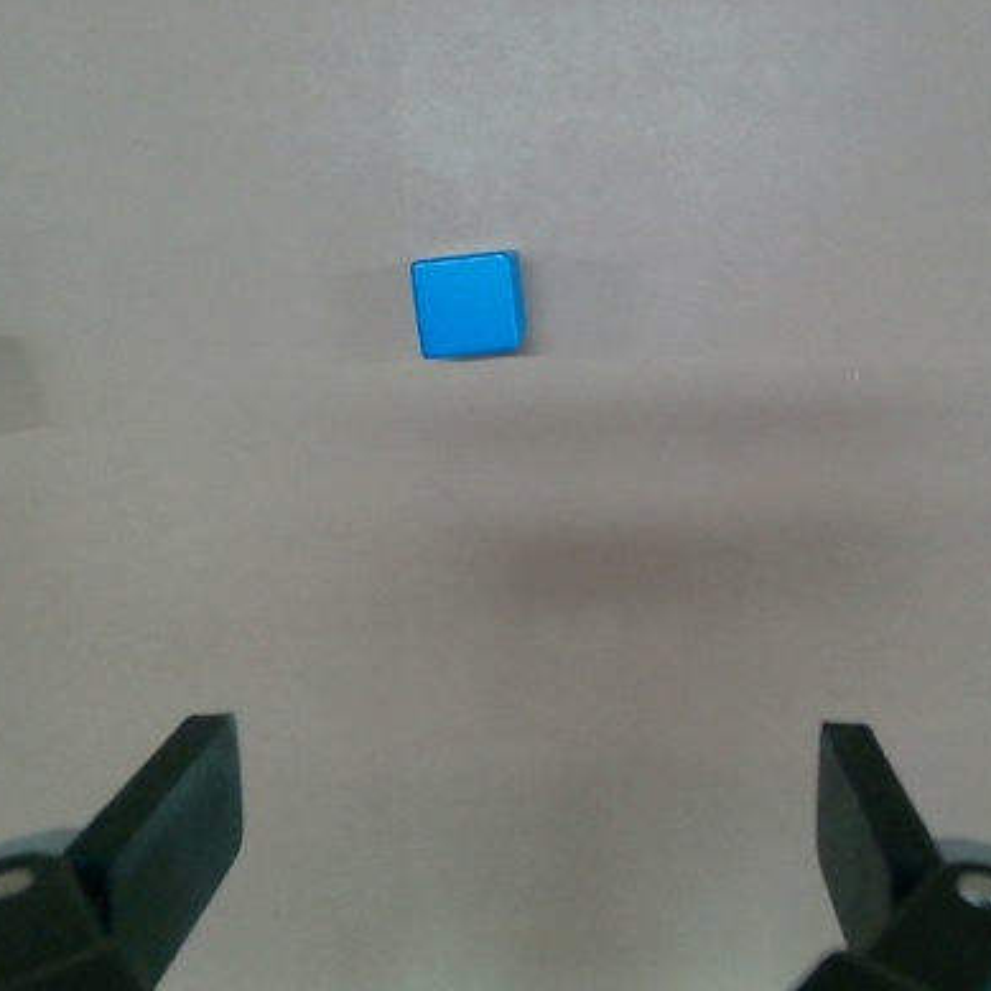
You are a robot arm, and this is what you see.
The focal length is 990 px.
In this image, how far are the gripper's fingertips from the blue cube at pixel (470, 296)? A rough figure will do. Tell me briefly.
Around 0.35 m, I'd say.
